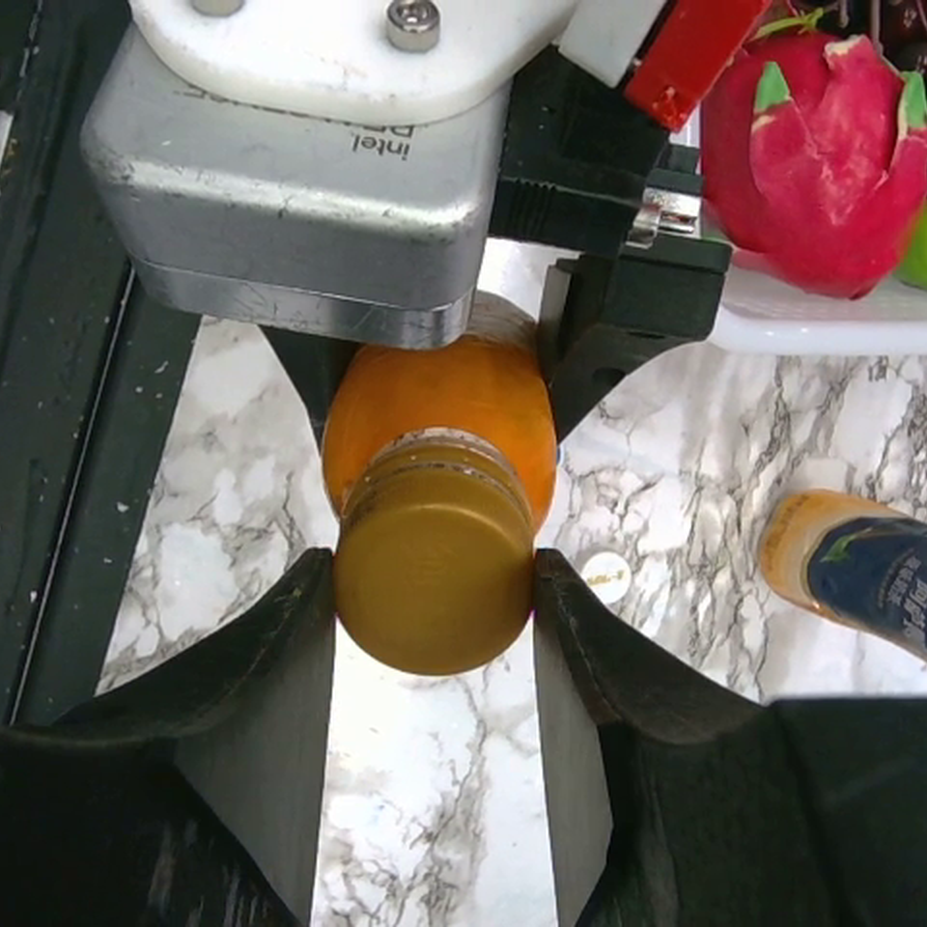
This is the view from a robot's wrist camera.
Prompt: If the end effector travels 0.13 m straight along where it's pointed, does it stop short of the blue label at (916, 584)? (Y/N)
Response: N

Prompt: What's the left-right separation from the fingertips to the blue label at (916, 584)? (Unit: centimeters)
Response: right: 19.2 cm

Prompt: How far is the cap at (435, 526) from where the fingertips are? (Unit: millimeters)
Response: 17 mm

